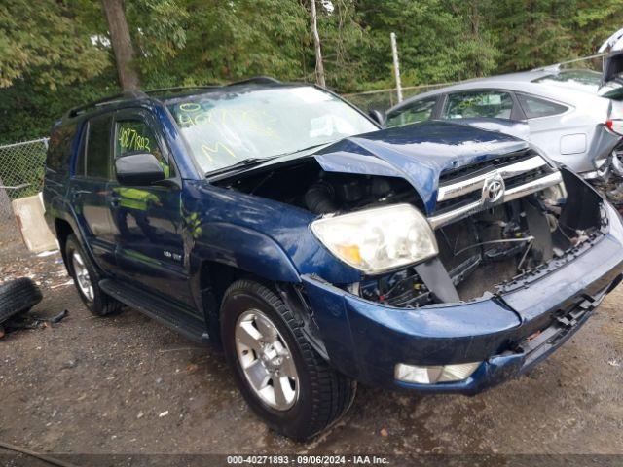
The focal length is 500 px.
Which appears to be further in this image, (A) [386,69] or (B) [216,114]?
(A) [386,69]

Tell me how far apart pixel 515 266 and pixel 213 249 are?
5.46ft

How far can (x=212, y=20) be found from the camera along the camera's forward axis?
41.6 feet

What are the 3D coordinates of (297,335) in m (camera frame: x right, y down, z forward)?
(-0.07, 0.47, 2.29)

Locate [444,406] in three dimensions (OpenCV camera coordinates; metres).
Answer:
(0.74, 0.96, 2.75)

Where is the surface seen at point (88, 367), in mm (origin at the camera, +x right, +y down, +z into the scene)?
(-1728, 1035, 3844)

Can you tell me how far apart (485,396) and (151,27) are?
11.1m

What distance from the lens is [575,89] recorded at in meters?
5.61

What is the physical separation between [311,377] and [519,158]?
5.34ft

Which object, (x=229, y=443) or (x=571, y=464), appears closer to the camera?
(x=571, y=464)

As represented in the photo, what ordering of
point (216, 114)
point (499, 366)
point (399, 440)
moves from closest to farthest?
point (499, 366) → point (399, 440) → point (216, 114)

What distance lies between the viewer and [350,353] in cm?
209

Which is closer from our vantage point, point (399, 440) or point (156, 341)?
point (399, 440)

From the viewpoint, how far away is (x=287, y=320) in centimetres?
231

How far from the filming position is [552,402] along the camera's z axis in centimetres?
269

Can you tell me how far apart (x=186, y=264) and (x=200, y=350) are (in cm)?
115

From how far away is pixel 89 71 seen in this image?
39.7 feet

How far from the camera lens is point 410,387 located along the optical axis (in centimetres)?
209

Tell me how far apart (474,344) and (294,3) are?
609 inches

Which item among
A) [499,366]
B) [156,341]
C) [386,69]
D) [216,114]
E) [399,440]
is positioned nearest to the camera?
[499,366]

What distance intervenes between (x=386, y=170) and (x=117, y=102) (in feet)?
8.19

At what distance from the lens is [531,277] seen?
2266mm

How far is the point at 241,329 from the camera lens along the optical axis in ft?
8.75
